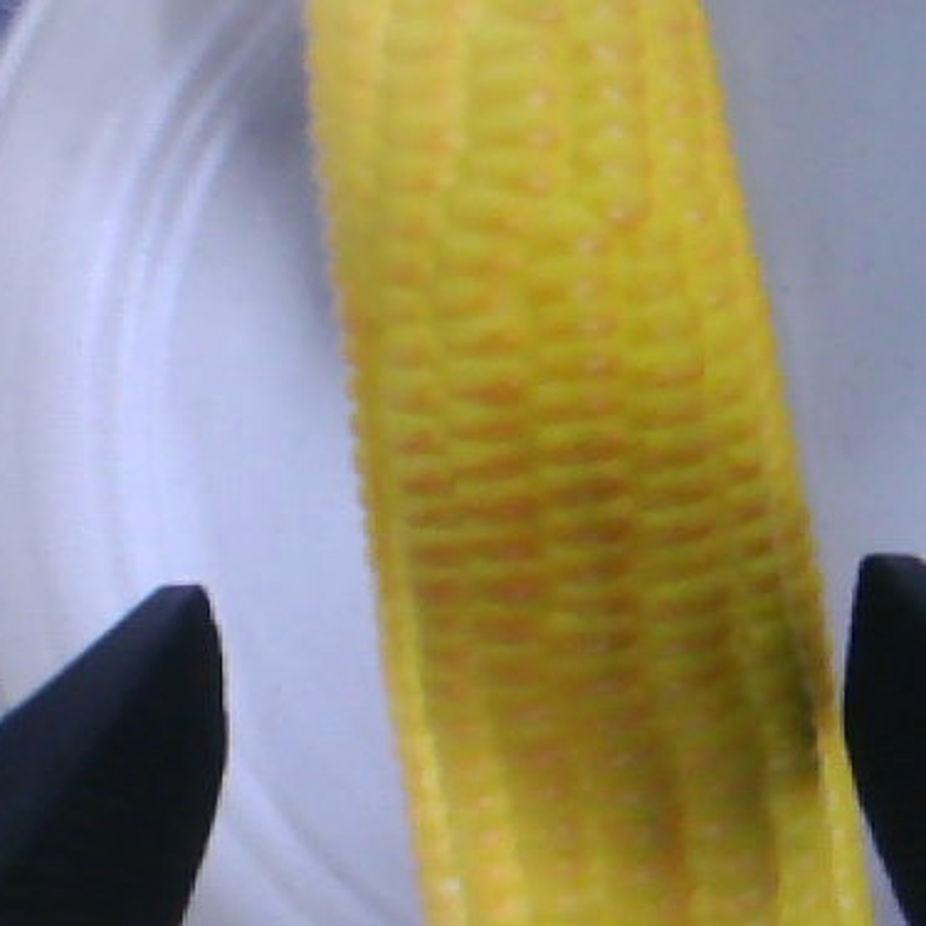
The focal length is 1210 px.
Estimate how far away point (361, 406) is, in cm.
11.9
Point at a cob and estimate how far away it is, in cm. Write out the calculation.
Pixel: (559, 443)
Edge pixels: (355, 433), (780, 369)
Span in the image = √((780 - 355)² + (433 - 369)²) = 430 px
Real span ≈ 4.3 cm
Depth = focal length · real span / span in the image = 1210 · 4.3 / 430 = 12.1 cm
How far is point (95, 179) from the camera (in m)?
0.162
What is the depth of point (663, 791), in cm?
11.4
